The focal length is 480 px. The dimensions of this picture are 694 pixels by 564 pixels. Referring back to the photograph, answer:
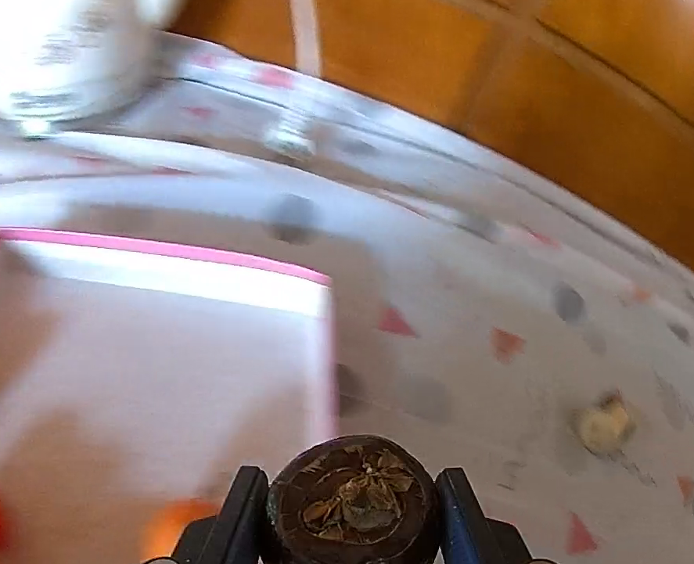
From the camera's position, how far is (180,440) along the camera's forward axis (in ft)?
0.634

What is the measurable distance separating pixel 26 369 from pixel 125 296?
66 millimetres

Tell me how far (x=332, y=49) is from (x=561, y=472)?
1.288 feet

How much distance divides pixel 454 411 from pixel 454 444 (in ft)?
0.070

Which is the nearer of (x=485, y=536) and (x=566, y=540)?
(x=485, y=536)

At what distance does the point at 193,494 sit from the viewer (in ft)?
0.586

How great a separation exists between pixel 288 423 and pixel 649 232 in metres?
0.449

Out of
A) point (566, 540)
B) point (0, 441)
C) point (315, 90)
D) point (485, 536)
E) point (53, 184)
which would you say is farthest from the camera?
point (315, 90)

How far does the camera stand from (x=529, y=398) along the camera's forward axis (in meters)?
0.284

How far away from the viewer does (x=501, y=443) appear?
0.252 meters

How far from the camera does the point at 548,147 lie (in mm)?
428

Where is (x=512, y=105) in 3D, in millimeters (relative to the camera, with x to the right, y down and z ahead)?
(153, -170, 412)

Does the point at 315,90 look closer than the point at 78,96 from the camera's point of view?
No

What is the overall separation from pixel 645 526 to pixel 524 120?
1.180 feet

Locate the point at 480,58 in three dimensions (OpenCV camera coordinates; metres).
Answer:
(0.118, -0.205, 0.390)

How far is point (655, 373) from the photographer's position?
1.147 ft

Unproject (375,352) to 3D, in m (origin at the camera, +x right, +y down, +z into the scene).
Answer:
(0.016, 0.039, 0.265)

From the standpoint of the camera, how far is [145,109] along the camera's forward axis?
37.2cm

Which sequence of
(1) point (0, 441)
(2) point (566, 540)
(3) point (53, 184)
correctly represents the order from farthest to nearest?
1. (3) point (53, 184)
2. (2) point (566, 540)
3. (1) point (0, 441)

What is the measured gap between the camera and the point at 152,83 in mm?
396

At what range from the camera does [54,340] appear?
206mm

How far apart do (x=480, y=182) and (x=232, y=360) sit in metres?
0.283

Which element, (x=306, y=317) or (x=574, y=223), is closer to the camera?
(x=306, y=317)
